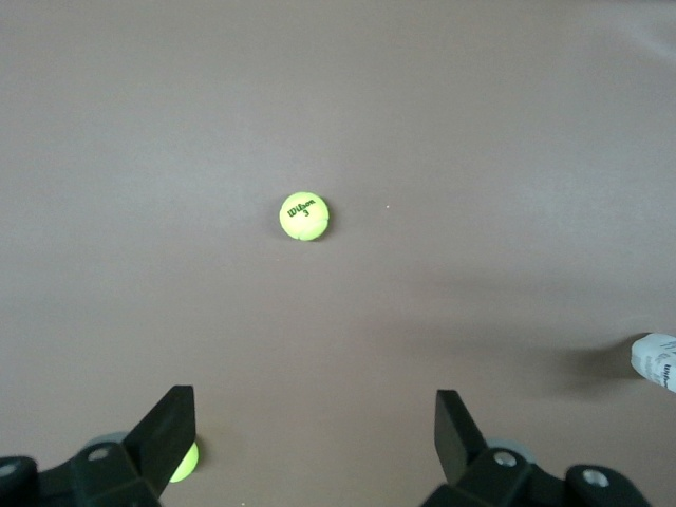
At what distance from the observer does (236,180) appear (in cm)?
61.9

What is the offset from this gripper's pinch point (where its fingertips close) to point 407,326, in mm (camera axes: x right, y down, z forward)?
(111, 43, 462)

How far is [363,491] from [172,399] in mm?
612

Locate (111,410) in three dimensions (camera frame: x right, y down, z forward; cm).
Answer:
(-37.0, 24.5, 65.3)

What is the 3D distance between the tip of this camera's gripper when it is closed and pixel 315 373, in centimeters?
48.8

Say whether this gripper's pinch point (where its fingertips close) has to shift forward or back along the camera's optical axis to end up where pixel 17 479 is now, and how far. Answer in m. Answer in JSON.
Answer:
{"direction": "back", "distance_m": 0.067}

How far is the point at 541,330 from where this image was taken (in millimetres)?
620

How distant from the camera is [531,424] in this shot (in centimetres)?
63.1

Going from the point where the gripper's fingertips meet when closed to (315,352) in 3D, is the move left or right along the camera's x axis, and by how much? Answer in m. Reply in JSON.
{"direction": "left", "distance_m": 0.030}

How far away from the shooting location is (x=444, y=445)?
0.444 ft

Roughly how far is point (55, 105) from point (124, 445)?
68.8 cm

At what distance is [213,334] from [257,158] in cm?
27.8

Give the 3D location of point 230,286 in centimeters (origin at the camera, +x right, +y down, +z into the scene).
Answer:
(-17.0, 4.4, 63.1)

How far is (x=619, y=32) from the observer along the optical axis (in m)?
0.583

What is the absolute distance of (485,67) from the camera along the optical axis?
593 mm

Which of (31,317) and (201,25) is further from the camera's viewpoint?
(31,317)

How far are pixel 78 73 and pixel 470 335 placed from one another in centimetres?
71.6

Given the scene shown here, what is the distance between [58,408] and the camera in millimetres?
656

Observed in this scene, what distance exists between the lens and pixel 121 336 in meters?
0.643

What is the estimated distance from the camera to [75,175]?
626mm

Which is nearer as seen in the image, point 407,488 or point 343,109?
point 343,109

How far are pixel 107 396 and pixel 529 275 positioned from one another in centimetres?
68.9

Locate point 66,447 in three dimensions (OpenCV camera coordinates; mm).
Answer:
(-448, 308, 660)

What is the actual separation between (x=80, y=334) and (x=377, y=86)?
600 millimetres

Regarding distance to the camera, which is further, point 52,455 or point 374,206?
point 52,455
